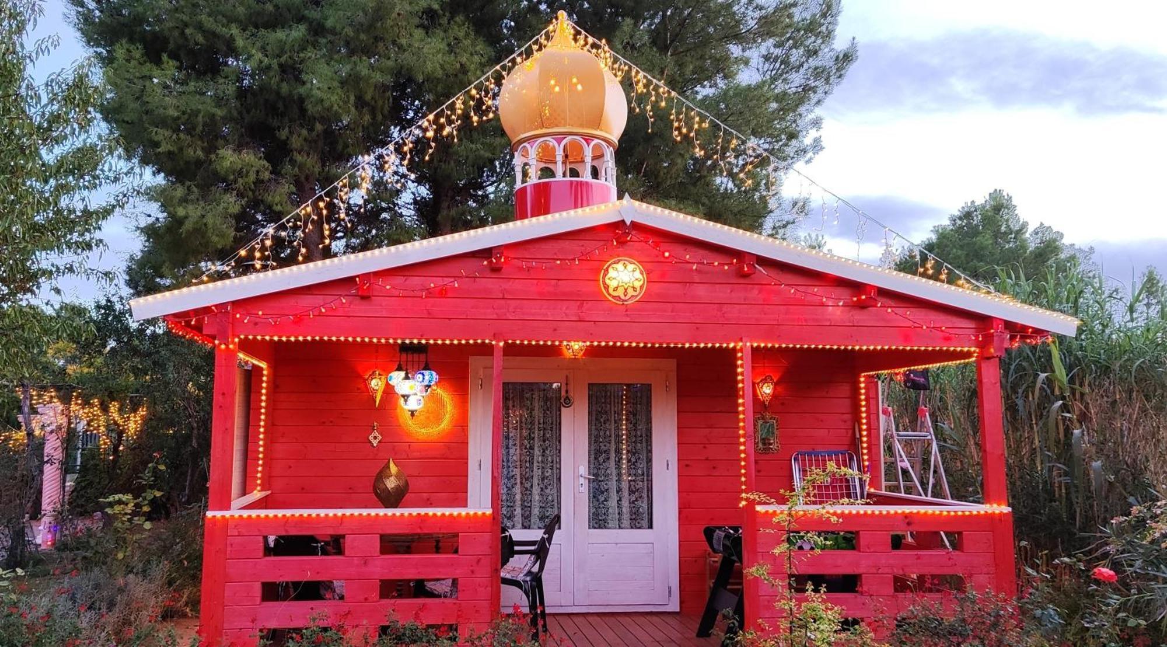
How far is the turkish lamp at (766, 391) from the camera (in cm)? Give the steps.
Opposite edges: (765, 374), (765, 409)
Actual size ≈ 32.1 cm
Size in the image = 409 − 374 = 35 px
Focal length ≈ 870 px
Distance from the camera = focal length × actual size / size in the image = 870 × 32.1 / 35 = 797.9 cm
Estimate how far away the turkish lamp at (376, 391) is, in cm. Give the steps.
Opposite edges: (368, 375), (379, 405)
Actual size ≈ 28.5 cm
Size in the image = √((379 − 368)² + (405 − 375)²) = 32 px
Distance from the camera = focal length × actual size / size in the image = 870 × 28.5 / 32 = 774.8 cm
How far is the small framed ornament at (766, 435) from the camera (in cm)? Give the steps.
Opposite edges: (765, 412), (767, 454)
Actual size ≈ 38.8 cm
Size in the image = √((767 − 765)² + (454 − 412)²) = 42 px
Distance from the camera = focal length × actual size / size in the image = 870 × 38.8 / 42 = 803.7 cm
